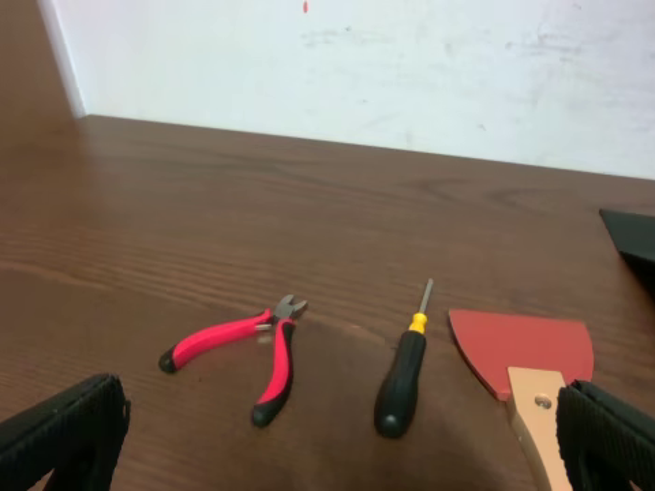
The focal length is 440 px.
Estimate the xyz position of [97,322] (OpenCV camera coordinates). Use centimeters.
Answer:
(-17.0, 5.7, 33.3)

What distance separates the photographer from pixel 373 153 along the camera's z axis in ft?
1.924

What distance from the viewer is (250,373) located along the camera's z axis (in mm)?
295

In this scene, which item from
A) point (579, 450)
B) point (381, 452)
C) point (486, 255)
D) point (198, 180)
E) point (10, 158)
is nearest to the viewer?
point (579, 450)

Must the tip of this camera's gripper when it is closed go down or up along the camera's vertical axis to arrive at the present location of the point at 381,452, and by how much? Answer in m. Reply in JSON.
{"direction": "down", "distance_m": 0.083}

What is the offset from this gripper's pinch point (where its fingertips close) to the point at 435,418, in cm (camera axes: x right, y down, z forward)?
(6.3, 7.1, 17.0)

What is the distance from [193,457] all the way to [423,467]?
0.418ft

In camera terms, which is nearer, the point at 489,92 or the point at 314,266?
the point at 314,266

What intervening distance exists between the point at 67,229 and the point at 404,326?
336 mm

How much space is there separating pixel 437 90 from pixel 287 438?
44.5 cm

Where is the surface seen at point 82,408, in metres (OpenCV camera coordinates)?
(-0.045, 0.030, 0.082)

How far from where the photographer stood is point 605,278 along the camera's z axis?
0.375 meters

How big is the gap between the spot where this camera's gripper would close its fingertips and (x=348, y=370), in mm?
207

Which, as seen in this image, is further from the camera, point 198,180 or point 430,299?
point 198,180

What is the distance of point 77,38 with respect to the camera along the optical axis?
24.86 inches

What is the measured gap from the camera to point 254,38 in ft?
1.855

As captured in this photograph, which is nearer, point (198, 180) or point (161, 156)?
point (198, 180)

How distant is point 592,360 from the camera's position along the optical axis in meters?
0.285

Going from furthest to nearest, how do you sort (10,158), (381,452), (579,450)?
(10,158) → (381,452) → (579,450)

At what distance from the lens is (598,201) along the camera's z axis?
486 millimetres

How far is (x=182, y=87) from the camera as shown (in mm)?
633

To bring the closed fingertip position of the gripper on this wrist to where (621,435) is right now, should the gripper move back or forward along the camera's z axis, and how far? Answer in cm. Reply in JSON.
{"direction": "back", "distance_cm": 2.3}

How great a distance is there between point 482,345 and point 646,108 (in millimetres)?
395

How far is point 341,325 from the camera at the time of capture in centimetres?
33.1

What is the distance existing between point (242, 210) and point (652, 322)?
380mm

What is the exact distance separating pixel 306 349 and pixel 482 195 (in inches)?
11.60

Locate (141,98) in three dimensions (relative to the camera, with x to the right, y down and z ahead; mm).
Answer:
(-273, -216, 659)
